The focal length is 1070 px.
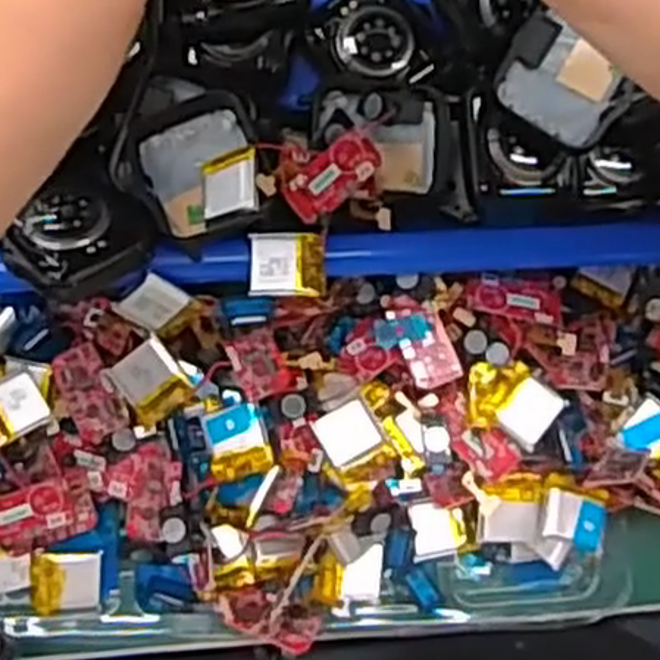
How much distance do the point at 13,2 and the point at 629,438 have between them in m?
0.244

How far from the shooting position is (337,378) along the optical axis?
329 millimetres

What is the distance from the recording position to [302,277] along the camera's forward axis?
30.2 centimetres

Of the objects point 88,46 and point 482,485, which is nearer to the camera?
point 88,46

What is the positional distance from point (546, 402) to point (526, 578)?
0.064 metres

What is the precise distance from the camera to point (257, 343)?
31.5cm

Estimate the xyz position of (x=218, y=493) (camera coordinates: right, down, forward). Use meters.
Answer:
(-0.034, 0.050, 0.324)

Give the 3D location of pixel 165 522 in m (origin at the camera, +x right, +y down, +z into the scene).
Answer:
(-0.050, 0.058, 0.321)

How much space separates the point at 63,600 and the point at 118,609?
0.017 meters

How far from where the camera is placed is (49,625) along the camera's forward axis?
1.041 ft

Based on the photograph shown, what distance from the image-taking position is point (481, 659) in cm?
42.2

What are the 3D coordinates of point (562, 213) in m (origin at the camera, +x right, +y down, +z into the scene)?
(0.073, -0.036, 0.340)

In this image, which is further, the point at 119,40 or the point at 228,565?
the point at 228,565

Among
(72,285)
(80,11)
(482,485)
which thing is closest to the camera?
(80,11)

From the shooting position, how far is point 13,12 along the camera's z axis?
15.0 cm

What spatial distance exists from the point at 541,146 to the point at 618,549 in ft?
0.419

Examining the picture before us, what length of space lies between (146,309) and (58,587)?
89mm

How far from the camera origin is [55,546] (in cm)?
32.3

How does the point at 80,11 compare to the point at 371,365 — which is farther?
the point at 371,365

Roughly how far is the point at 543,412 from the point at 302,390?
72 millimetres

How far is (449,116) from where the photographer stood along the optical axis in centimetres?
32.9

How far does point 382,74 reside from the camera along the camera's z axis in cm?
33.8

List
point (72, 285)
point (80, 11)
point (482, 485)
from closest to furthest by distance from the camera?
point (80, 11), point (72, 285), point (482, 485)
